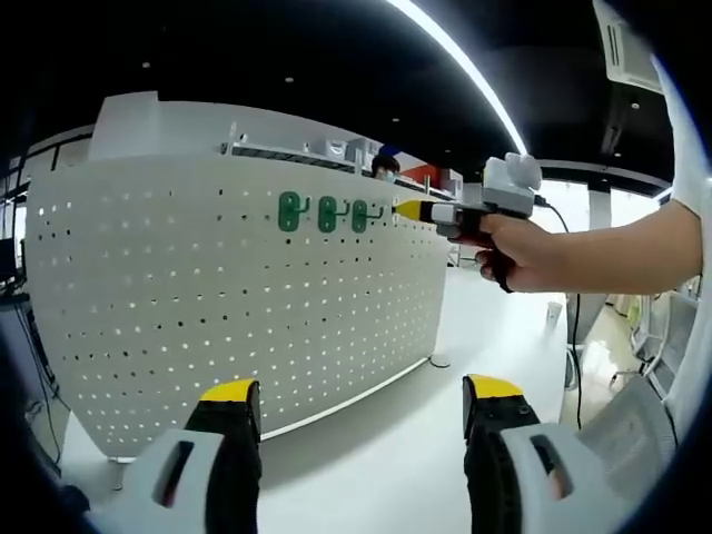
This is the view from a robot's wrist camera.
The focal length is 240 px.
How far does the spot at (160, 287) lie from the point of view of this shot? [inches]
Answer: 6.6 in.
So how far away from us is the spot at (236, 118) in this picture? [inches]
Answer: 80.2 in.
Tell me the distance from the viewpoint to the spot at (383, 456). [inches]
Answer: 10.1 in.
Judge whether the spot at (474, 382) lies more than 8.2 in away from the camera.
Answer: No.
